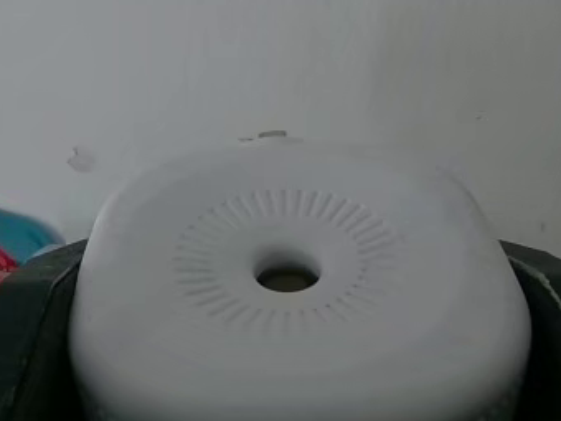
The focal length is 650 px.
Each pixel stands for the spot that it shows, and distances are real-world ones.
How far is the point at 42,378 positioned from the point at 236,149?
0.044m

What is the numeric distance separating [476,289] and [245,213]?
0.101 ft

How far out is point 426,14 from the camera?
6.84 inches

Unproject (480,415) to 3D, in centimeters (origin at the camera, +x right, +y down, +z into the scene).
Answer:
(2.0, 2.1, 6.8)

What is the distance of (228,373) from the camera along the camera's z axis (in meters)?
0.067

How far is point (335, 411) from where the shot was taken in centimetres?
6.5

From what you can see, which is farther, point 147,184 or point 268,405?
point 147,184

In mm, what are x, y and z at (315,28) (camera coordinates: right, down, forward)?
(10, -51, 180)

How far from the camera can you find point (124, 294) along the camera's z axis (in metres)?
0.075

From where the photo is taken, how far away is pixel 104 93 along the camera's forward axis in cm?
20.2

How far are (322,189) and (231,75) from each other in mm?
111

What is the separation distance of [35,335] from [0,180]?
0.186 metres

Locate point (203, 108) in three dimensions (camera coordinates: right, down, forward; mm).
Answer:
(-25, -32, 203)

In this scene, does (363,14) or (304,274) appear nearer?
(304,274)

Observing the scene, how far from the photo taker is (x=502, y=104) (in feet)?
0.632

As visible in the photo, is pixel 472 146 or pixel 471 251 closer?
pixel 471 251

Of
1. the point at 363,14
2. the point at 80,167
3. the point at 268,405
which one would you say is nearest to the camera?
the point at 268,405

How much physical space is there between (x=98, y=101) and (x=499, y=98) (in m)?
0.124

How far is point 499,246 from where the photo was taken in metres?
0.085

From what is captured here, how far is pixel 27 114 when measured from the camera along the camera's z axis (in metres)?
0.212

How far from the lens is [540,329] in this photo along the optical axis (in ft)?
0.254

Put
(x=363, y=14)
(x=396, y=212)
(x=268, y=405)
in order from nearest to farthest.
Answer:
1. (x=268, y=405)
2. (x=396, y=212)
3. (x=363, y=14)

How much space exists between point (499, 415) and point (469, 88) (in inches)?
5.33
